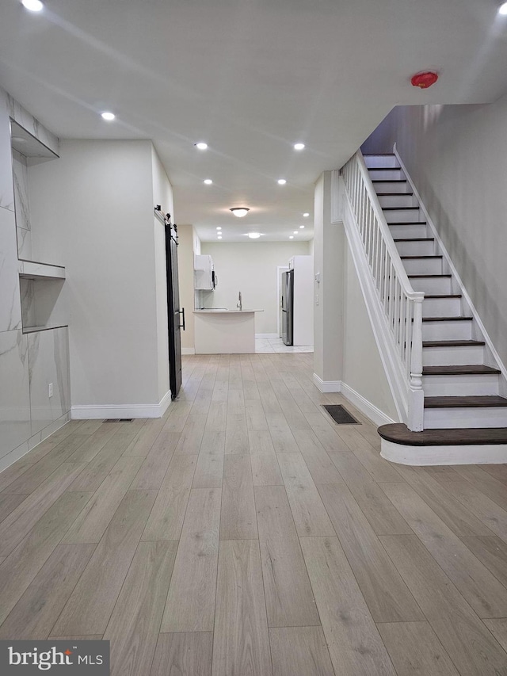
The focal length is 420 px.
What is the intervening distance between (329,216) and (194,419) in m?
2.95

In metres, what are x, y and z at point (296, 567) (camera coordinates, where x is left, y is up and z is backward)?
(-0.19, -1.02, -1.87)

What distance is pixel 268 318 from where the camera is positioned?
12.4 m

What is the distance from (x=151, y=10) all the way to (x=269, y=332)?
1042cm

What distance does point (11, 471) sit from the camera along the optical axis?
2963mm

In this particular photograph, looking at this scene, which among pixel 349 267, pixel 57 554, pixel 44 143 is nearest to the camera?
pixel 57 554

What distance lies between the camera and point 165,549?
2014 millimetres

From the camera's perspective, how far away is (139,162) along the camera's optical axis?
160 inches

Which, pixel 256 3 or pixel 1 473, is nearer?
pixel 256 3

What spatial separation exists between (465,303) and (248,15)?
3013 mm

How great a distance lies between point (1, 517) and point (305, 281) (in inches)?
335

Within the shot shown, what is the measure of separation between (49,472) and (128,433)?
908mm

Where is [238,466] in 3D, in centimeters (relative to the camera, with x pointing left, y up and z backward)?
(11, -93, -303)

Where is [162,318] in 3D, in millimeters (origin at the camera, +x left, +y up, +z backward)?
(1002, 217, -4598)

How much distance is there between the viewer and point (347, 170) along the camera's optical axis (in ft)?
16.1

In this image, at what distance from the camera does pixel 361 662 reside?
1376 millimetres

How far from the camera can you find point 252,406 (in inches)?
186

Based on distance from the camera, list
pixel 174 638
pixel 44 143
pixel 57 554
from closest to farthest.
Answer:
pixel 174 638 → pixel 57 554 → pixel 44 143

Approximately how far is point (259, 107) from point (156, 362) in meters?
2.50

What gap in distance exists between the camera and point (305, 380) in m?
6.21

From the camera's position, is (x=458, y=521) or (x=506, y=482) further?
(x=506, y=482)

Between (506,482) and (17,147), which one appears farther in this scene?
(17,147)

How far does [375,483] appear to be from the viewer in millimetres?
2723
